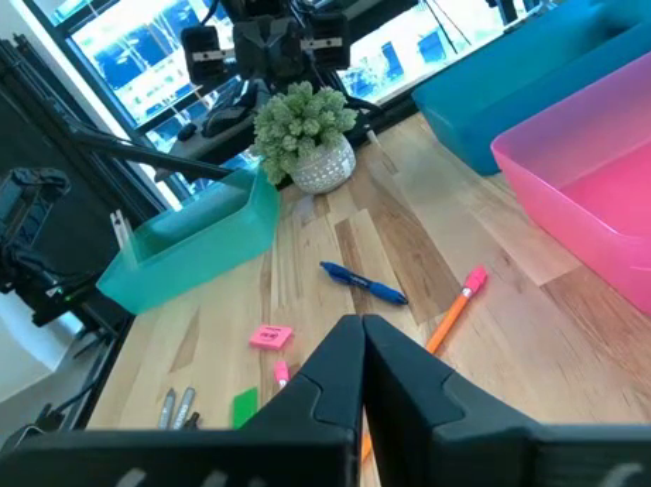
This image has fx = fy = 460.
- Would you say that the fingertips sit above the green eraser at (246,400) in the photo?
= yes
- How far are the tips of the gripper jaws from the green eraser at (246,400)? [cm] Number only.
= 29.6
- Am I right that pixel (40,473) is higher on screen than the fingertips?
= no
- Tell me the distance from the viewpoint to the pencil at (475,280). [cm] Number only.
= 34.4
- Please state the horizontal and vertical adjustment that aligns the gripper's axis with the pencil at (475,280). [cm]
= right: 10.2 and down: 8.2
